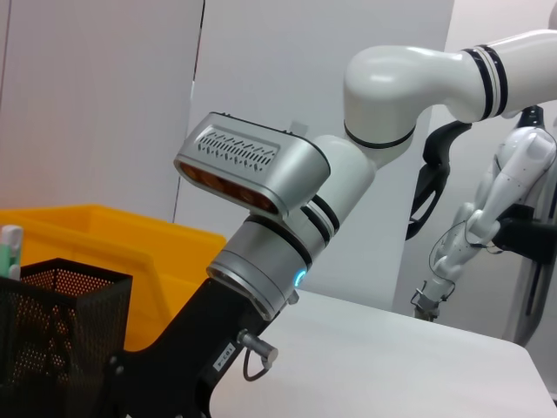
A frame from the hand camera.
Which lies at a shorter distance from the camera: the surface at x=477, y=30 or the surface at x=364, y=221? the surface at x=364, y=221
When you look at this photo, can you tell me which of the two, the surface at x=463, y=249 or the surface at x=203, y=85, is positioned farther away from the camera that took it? the surface at x=463, y=249
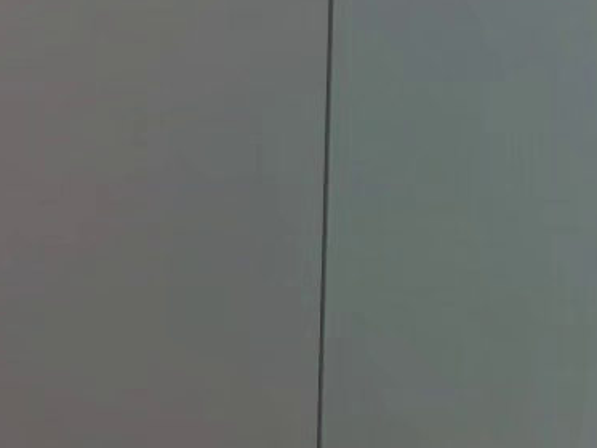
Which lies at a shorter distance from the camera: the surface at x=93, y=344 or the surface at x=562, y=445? the surface at x=93, y=344
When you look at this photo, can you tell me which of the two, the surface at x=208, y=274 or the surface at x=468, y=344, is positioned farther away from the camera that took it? the surface at x=468, y=344
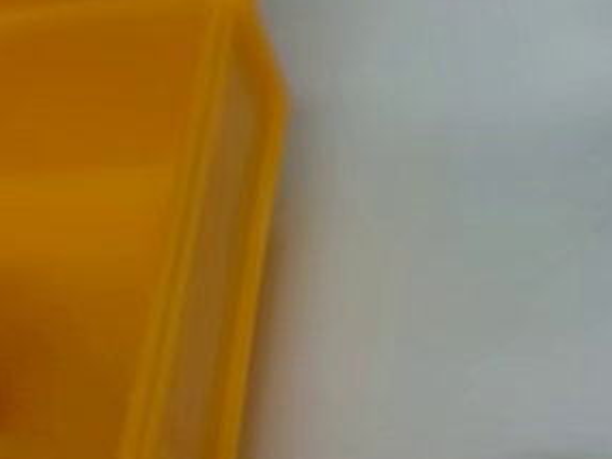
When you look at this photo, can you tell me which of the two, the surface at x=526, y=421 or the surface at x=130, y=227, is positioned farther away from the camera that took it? the surface at x=130, y=227
